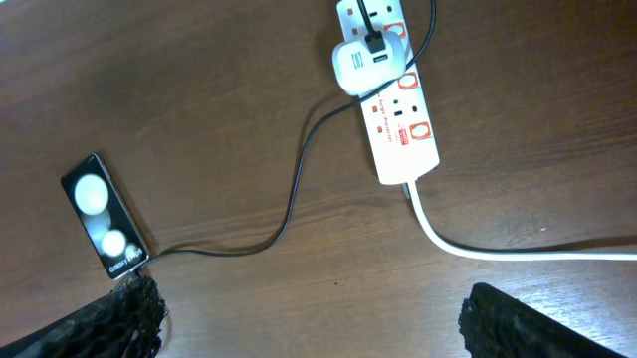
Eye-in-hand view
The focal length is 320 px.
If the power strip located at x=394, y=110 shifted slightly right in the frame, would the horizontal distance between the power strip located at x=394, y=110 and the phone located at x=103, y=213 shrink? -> no
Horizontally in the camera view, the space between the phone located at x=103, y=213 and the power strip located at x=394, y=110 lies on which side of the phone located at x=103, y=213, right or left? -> right
